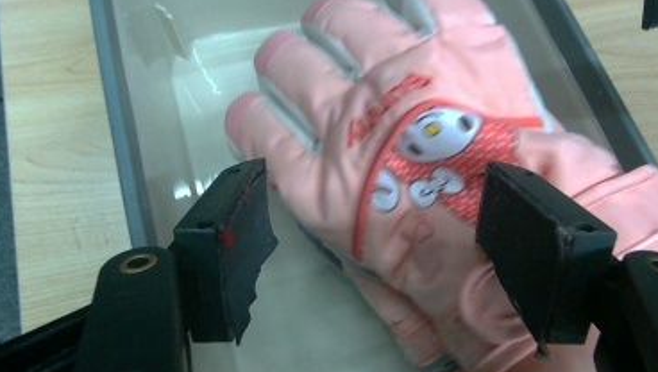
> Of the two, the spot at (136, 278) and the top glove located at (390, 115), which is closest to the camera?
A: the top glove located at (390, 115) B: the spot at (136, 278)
B
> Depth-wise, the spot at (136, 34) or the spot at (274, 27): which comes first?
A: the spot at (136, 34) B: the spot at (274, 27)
A
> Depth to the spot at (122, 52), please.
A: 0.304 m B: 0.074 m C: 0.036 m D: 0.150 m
D
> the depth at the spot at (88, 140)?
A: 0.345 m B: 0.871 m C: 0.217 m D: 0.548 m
C
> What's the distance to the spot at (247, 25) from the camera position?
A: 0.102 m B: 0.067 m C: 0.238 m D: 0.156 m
C
